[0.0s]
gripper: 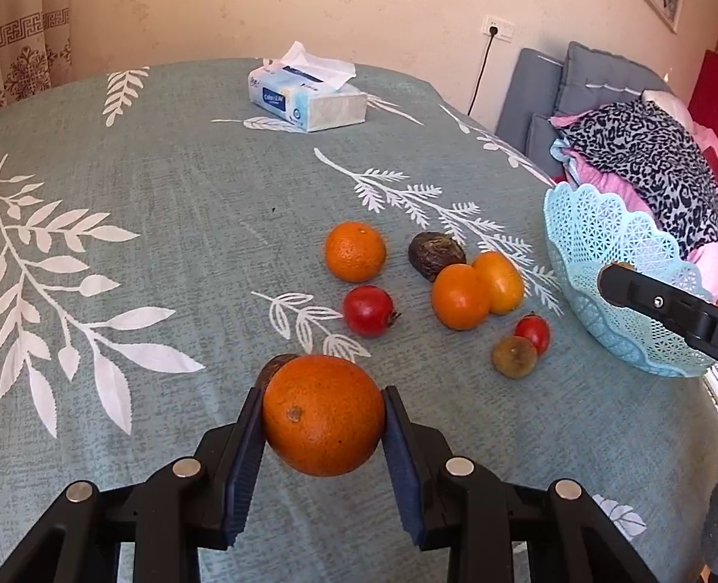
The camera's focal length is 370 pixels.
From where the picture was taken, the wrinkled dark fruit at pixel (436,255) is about 25 centimetres away.
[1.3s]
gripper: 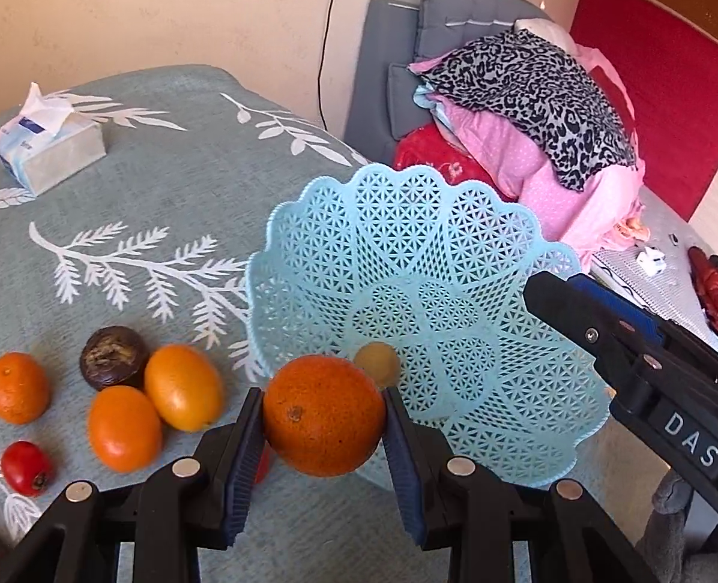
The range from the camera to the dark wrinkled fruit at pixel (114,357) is 15 centimetres.
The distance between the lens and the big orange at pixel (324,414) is 10 centimetres.
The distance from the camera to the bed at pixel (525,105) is 105 centimetres.
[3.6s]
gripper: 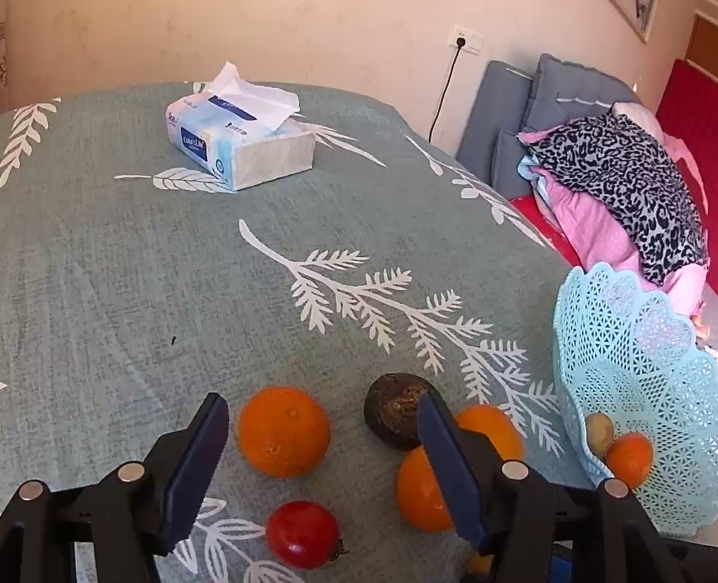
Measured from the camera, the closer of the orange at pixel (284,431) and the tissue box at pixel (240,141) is the orange.
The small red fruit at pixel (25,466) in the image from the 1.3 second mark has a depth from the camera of 10 centimetres.
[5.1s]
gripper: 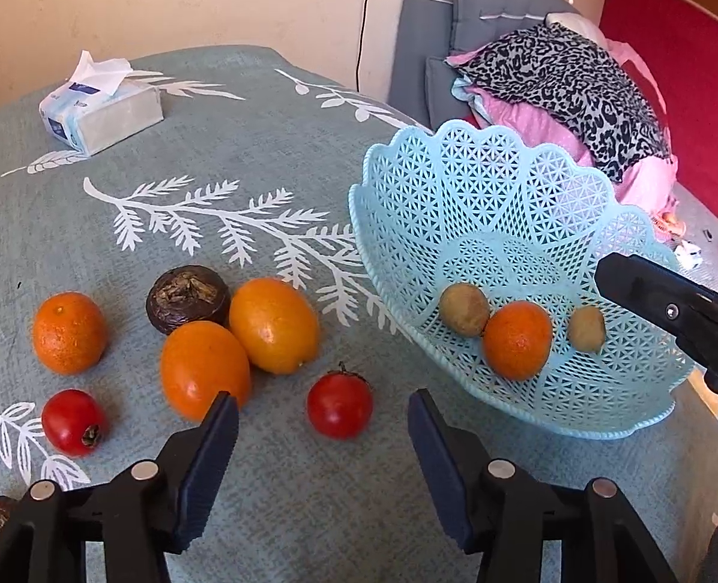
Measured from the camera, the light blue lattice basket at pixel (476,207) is 25 centimetres away.
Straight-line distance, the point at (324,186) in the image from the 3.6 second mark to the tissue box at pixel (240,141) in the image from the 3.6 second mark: 9 centimetres.
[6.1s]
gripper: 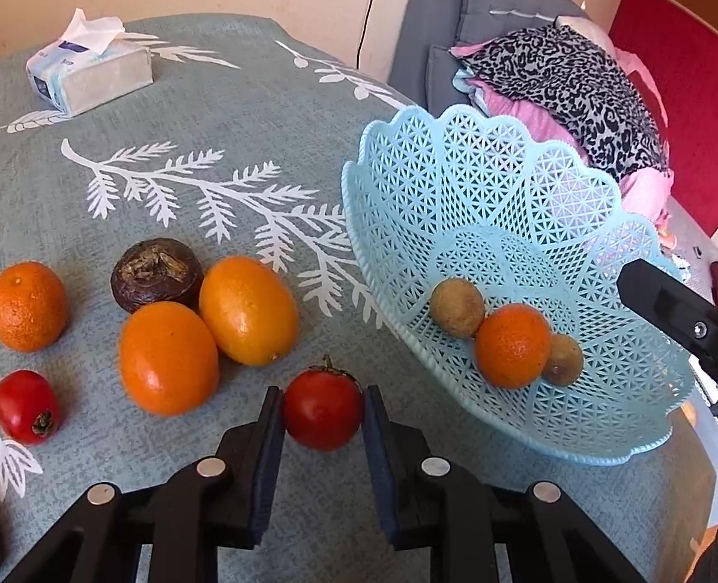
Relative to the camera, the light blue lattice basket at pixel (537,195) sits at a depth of 24 centimetres.
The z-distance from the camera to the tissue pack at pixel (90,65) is 20 centimetres.
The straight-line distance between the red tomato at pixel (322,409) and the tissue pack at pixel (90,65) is 31 centimetres.
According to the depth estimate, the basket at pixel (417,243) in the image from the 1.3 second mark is 27 centimetres from the camera.
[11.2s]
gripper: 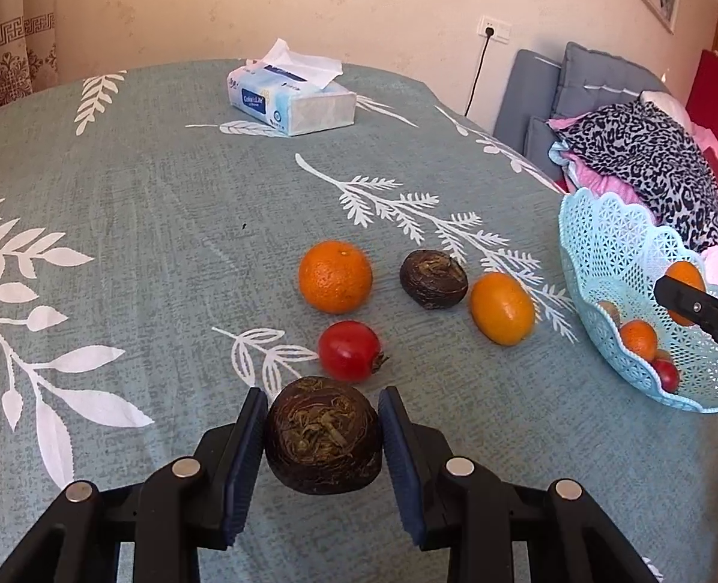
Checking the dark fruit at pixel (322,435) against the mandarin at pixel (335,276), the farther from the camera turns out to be the mandarin.
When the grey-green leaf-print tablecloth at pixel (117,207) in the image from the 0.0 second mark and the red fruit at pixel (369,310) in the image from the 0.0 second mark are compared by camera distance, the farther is the grey-green leaf-print tablecloth.
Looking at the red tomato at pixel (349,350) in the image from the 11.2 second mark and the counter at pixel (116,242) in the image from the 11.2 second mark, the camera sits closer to the red tomato.
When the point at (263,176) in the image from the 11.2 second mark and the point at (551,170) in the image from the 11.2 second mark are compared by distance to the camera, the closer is the point at (263,176) in the image from the 11.2 second mark.
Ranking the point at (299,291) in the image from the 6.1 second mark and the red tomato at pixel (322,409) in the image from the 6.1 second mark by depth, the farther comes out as the point at (299,291) in the image from the 6.1 second mark.
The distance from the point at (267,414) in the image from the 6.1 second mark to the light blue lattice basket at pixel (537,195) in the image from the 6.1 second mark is 23 centimetres.
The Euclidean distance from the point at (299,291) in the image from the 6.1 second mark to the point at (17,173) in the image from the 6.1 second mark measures 22 centimetres.
